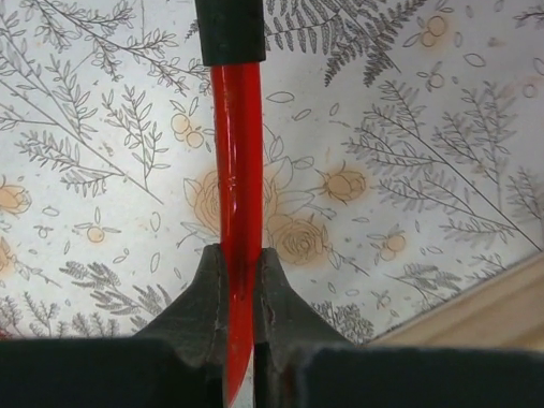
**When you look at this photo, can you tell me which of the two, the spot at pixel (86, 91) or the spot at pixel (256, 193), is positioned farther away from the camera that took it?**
spot at pixel (86, 91)

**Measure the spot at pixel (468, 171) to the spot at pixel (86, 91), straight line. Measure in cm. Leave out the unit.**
19.1

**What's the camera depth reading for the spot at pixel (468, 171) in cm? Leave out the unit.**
23.8

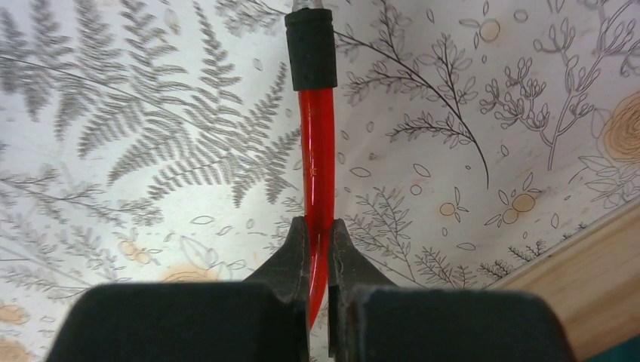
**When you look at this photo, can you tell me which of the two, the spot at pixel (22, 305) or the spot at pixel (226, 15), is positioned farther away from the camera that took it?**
spot at pixel (22, 305)

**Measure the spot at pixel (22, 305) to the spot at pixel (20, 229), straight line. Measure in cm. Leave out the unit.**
5.8

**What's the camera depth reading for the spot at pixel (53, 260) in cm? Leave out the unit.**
19.0

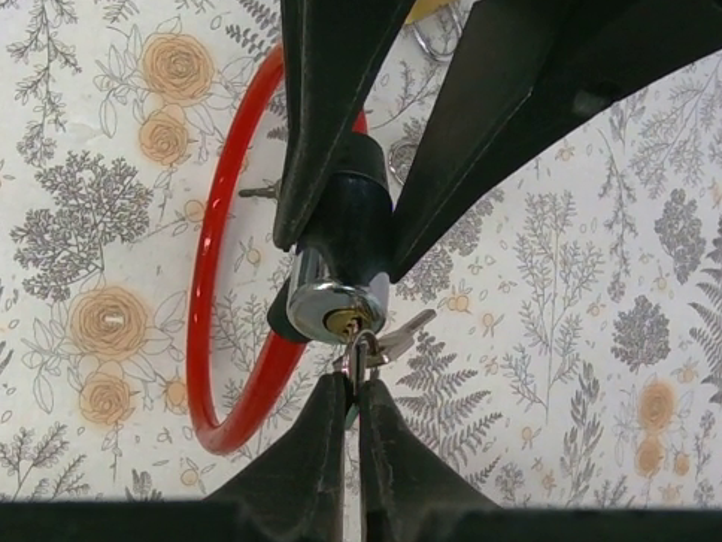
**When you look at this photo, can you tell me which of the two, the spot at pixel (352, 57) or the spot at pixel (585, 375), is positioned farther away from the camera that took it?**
spot at pixel (585, 375)

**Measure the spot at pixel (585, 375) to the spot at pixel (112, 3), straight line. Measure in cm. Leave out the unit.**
39.4

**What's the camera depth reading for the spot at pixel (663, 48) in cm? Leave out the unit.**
10.7

